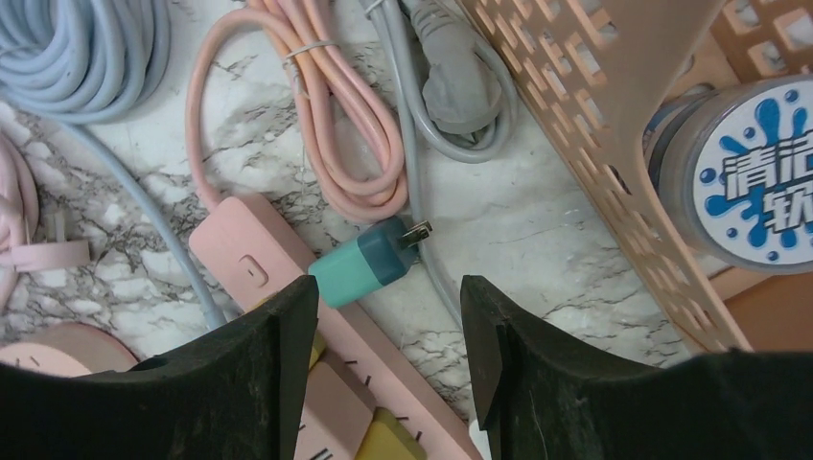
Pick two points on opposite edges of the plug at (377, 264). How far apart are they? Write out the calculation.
Physical size ≈ 2.6 cm
Edges: (360, 235), (389, 283)
Size in the image = √((389 − 360)² + (283 − 235)²) = 56 px
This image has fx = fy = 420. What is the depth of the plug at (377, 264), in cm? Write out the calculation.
Depth = focal length × physical size ÷ size in the image = 420 × 2.6 ÷ 56 = 19.5 cm
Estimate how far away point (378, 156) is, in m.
0.212
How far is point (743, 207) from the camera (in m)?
0.134
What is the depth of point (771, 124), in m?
0.127
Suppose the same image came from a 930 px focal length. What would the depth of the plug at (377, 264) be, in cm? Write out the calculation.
Depth = focal length × physical size ÷ size in the image = 930 × 2.6 ÷ 56 = 43.2 cm
